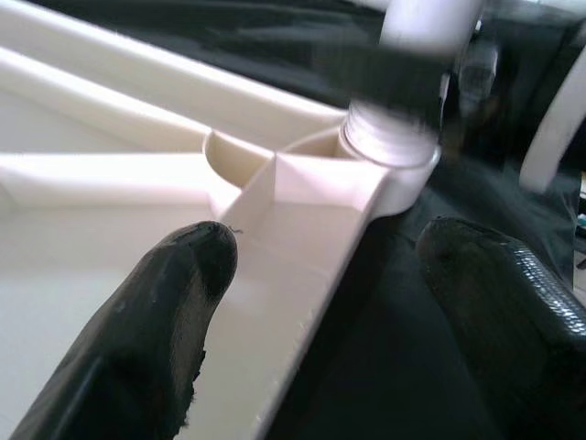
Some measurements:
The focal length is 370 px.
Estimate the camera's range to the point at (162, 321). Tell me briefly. 6.0 centimeters from the camera.
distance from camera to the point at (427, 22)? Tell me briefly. Its depth is about 12.0 centimeters.
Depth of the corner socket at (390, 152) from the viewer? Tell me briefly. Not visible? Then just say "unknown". About 18.1 centimeters from the camera.
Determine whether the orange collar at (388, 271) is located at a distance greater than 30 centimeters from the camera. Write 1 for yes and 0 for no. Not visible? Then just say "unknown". unknown
